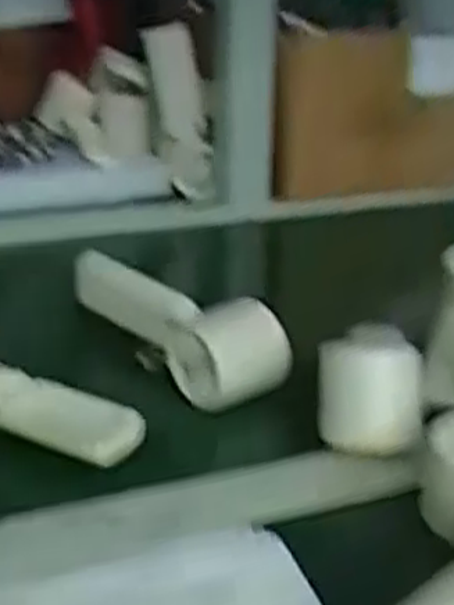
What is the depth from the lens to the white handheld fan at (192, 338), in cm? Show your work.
Edge pixels: (76, 294), (292, 361)
True size across the line of sight ≈ 15.0 cm
Size in the image = √((292 - 76)² + (361 - 294)²) = 226 px
Focal length ≈ 970 px
Distance from the camera = focal length × true size / size in the image = 970 × 15.0 / 226 = 64.4 cm
